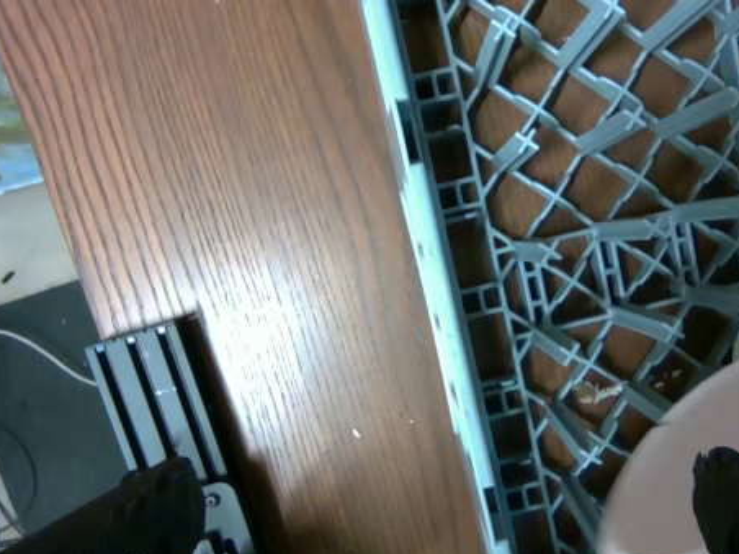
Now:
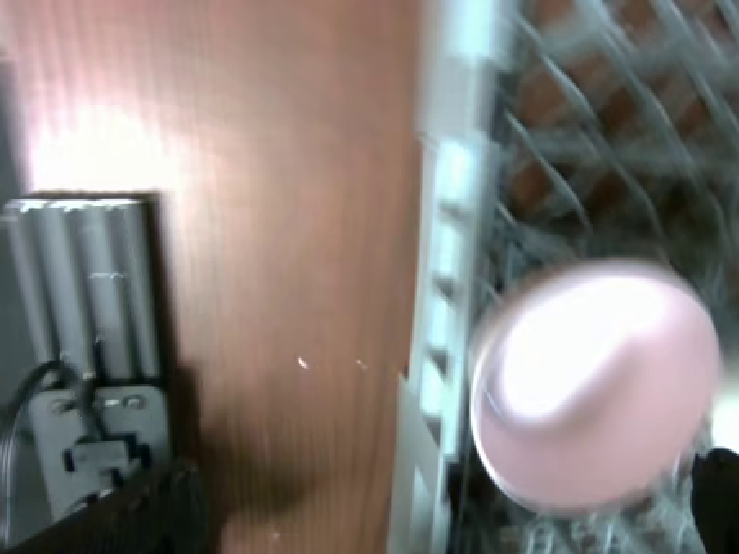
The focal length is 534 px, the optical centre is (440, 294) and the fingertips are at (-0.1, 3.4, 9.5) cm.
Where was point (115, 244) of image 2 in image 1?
[169, 362]
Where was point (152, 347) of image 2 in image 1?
[217, 446]
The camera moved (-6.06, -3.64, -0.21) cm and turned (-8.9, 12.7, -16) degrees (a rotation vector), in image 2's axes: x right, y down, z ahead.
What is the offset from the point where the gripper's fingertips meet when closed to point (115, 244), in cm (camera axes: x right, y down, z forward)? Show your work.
In image 1: (169, 362)
Lens distortion: small
Corrected for the turn = (169, 362) rotated by (8.9, -12.7, 16) degrees = (0, 175)
Disparity in x = 0 - 115 = -115 px
Pixels from centre = 0 - 440 = -440 px
Depth = (focal length · move right - pixels from centre · move ahead) / disparity = (534 · (-6.06) - (-440) · (-0.21)) / (-115) = (-3236.04 - 92.4) / (-115) = -3328.44 / (-115) = 28.9 cm
Right of the camera ≈ -17.8 cm
Down from the camera ≈ -2.7 cm
From the fingertips = (right, down, depth) - fingertips = (-17.8, -2.7, 28.9) - (-0.1, 3.4, 9.5) = (-17.7, -6.1, 19.4) cm
Between the fingers? no
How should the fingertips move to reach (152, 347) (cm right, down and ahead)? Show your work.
In image 1: (217, 446)
Lens distortion: small
Corrected for the turn = (217, 446) rotated by (8.9, -12.7, 16) degrees = (43, 283)
Disparity in x = 43 - 152 = -109 px
Pixels from centre = 43 - 440 = -397 px
Depth = (focal length · move right - pixels from centre · move ahead) / disparity = (534 · (-6.06) - (-397) · (-0.21)) / (-109) = (-3236.04 - 83.37) / (-109) = -3319.41 / (-109) = 30.5 cm
Right of the camera ≈ -16.6 cm
Down from the camera ≈ 3.1 cm
From the fingertips = (right, down, depth) - fingertips = (-16.6, 3.1, 30.5) - (-0.1, 3.4, 9.5) = (-16.5, -0.3, 21.0) cm
Between the fingers? no
